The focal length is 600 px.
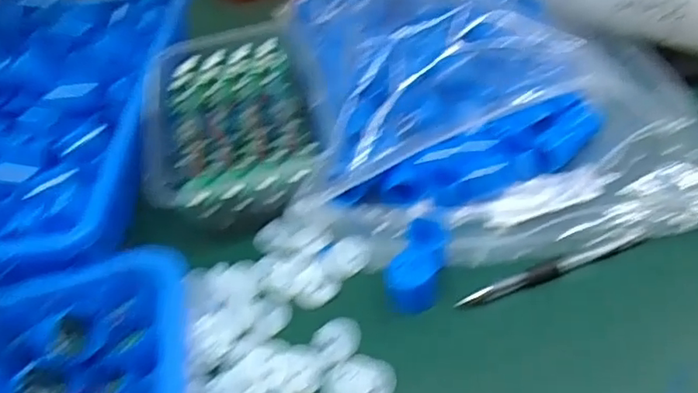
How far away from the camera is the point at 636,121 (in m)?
0.419

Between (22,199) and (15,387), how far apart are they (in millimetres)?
163

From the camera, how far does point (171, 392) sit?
0.368 meters

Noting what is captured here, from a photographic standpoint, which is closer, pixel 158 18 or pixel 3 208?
pixel 3 208

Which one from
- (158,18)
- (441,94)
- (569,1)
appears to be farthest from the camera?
(158,18)

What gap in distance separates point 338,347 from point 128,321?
133 mm

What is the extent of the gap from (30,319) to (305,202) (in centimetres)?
18.4

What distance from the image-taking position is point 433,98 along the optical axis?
450 millimetres

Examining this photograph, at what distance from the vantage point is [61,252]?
432mm

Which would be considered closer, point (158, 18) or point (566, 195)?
point (566, 195)

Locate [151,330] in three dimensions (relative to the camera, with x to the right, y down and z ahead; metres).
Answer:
(-0.122, 0.083, 0.405)

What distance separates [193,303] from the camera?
41.9 cm

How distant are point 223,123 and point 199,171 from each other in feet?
0.147

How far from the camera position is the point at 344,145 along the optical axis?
0.439m

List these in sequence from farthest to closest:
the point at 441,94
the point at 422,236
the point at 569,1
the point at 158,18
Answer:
1. the point at 158,18
2. the point at 569,1
3. the point at 441,94
4. the point at 422,236

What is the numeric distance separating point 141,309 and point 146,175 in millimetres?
99

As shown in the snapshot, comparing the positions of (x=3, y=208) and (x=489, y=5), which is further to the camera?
(x=489, y=5)

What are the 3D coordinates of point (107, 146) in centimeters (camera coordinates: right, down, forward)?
(-18.3, -4.0, 48.5)

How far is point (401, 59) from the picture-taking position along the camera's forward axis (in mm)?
444

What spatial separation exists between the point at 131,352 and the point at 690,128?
1.309ft

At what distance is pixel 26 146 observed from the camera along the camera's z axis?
0.509 m

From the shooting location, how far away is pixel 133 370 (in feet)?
1.272

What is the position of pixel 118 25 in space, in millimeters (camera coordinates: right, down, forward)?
(-224, -170, 611)
